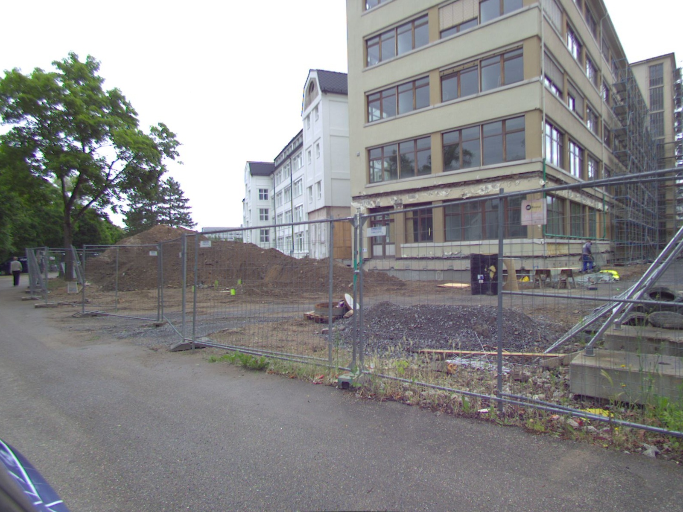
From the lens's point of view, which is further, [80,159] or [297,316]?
[80,159]

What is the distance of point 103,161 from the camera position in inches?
1035

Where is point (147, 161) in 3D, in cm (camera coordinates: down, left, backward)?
(-461, 969, -2176)

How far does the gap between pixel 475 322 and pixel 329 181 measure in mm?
36207

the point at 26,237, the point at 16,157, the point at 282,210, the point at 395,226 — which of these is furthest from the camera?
the point at 282,210

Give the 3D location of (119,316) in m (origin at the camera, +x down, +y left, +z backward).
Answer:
(1.52, 5.73, -11.24)

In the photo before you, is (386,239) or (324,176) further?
(324,176)

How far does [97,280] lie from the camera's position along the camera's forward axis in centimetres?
2550

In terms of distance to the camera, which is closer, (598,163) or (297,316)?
(297,316)

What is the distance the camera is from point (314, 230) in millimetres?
46486

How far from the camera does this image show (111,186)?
818 inches

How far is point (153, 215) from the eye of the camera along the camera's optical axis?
79031mm

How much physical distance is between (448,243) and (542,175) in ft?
21.0

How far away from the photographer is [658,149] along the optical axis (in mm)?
60983

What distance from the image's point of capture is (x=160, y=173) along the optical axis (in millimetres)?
21450

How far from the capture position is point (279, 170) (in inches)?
3028

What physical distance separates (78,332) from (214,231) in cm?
515

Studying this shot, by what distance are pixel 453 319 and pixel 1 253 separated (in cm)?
6539

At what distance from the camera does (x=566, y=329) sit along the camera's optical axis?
7751 millimetres

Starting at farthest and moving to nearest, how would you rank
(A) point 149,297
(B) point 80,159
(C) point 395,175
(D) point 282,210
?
1. (D) point 282,210
2. (C) point 395,175
3. (B) point 80,159
4. (A) point 149,297

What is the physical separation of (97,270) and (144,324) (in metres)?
18.4

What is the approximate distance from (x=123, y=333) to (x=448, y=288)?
1244cm

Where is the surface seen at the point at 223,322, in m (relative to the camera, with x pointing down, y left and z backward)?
(1.59, 2.88, -10.54)
